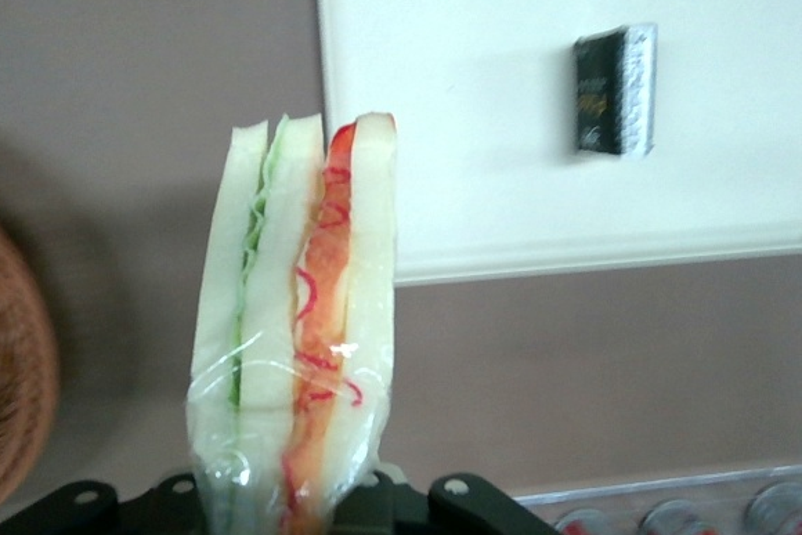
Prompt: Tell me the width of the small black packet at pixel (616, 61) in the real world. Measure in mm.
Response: 47 millimetres.

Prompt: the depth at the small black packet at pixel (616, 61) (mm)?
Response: 311 millimetres.

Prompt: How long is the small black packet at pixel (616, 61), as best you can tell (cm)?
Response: 7.0 centimetres.

